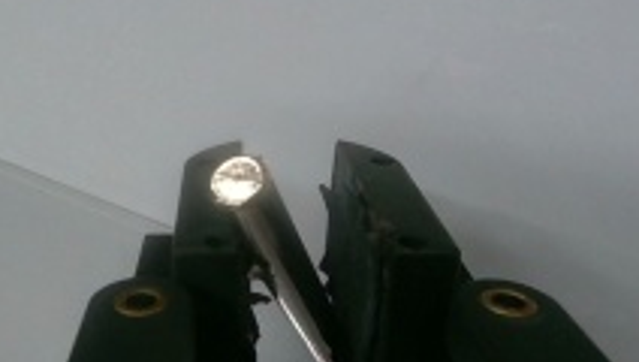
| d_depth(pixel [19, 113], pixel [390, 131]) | 40 millimeters |
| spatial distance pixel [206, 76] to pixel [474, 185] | 79 millimeters |
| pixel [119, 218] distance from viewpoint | 156 millimeters |
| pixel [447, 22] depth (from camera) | 165 millimeters |
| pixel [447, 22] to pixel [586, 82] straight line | 36 millimeters |
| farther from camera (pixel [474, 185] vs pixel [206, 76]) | Pixel [206, 76] |
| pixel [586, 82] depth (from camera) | 145 millimeters |
